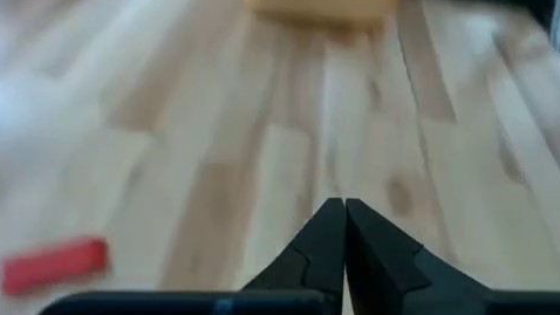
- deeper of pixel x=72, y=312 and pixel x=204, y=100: pixel x=204, y=100
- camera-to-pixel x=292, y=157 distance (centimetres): 29.8
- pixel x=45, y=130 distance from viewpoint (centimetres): 29.2
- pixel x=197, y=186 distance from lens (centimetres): 27.0
